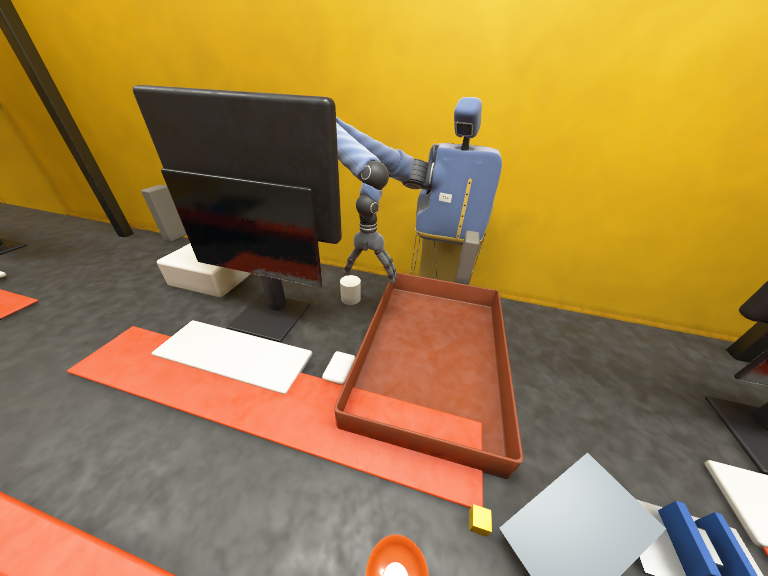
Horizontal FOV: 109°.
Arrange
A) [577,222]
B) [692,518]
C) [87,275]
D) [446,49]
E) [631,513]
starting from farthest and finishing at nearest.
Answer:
1. [577,222]
2. [446,49]
3. [87,275]
4. [692,518]
5. [631,513]

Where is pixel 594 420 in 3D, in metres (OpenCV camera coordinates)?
(0.645, 0.406, 0.840)

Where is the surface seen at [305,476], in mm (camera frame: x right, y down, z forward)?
(-196, 471, 685)

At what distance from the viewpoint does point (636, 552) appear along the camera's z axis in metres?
0.50

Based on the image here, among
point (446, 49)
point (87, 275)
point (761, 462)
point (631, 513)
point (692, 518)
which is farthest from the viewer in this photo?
point (446, 49)

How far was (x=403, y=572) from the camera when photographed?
551 millimetres

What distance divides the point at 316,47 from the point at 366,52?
34.7 centimetres

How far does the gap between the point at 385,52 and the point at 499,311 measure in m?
1.75

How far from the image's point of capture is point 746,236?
1.75m

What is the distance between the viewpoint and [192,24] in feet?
6.31

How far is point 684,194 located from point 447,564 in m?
2.40

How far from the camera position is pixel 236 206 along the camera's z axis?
855 mm

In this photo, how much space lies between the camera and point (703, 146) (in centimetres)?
157.6

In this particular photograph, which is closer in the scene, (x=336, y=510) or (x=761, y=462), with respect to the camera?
(x=336, y=510)

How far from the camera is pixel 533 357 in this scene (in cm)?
103.3

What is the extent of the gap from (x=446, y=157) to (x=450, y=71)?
76.5 cm

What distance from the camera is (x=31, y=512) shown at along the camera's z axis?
1.862ft

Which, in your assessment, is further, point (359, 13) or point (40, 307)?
point (359, 13)

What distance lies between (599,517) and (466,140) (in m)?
1.42

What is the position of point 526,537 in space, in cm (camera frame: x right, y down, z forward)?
(28.5, 50.0, 54.9)

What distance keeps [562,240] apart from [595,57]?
1081mm

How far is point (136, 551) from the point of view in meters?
0.56
